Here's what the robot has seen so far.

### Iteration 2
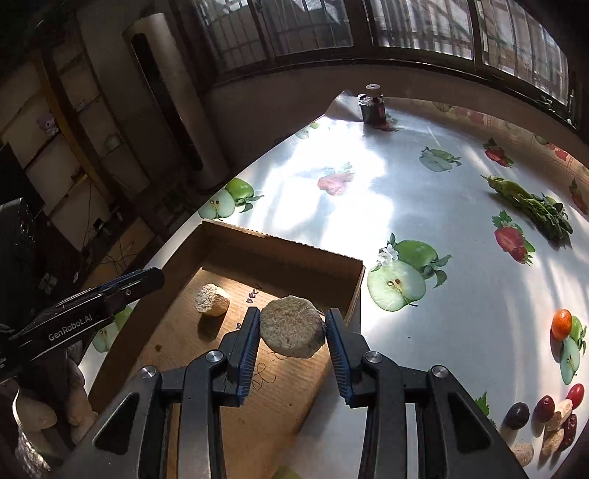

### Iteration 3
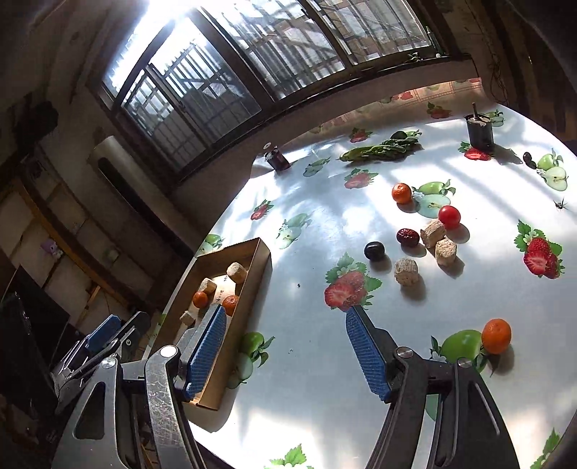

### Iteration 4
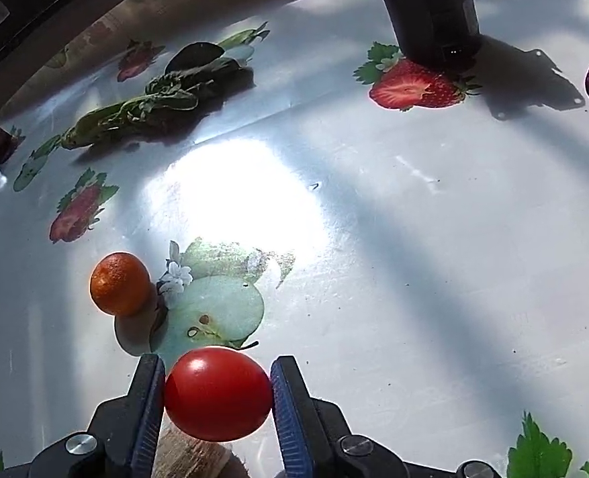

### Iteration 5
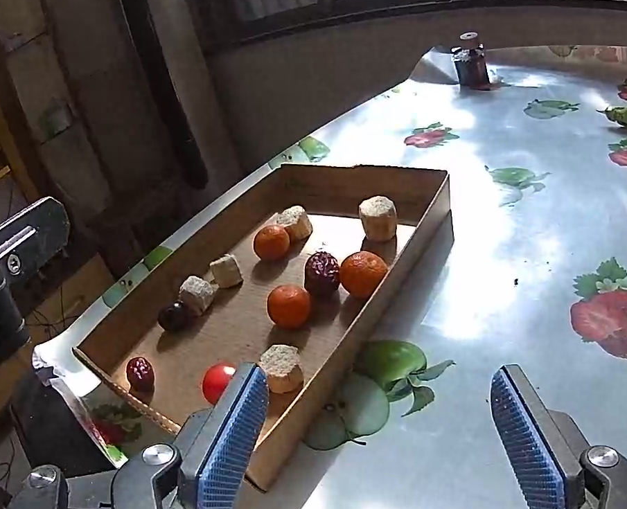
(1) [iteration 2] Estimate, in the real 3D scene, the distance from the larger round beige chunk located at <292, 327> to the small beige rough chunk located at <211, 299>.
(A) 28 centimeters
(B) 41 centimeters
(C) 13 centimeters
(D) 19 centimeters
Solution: C
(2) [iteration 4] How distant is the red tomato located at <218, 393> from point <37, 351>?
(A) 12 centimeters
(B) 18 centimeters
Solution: B
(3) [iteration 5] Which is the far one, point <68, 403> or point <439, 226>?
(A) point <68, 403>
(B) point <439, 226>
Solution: B
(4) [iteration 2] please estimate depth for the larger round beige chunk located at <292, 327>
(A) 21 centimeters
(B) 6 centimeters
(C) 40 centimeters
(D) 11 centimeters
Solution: D
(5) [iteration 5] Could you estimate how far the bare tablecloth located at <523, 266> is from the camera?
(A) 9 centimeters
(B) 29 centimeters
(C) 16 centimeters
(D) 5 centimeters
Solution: B
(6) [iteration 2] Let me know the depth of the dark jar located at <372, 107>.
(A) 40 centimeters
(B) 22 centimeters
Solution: A
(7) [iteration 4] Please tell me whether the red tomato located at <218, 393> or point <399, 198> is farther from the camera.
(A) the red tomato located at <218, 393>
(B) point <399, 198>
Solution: B
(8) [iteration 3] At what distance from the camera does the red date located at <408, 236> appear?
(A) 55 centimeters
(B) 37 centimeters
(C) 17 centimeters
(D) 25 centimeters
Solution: D
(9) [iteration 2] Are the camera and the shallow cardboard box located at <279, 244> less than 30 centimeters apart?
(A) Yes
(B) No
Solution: A
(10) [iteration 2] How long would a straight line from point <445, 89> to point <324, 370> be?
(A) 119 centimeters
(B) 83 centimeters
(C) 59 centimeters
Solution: A
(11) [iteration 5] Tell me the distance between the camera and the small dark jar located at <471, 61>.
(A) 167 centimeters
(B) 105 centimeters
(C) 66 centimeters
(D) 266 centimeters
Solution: C
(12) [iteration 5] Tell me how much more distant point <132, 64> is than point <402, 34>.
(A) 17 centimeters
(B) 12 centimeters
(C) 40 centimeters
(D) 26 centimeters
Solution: C
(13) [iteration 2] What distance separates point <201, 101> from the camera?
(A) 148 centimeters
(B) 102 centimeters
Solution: A
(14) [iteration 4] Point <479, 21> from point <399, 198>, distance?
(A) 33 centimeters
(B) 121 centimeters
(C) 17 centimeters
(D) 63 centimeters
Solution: C
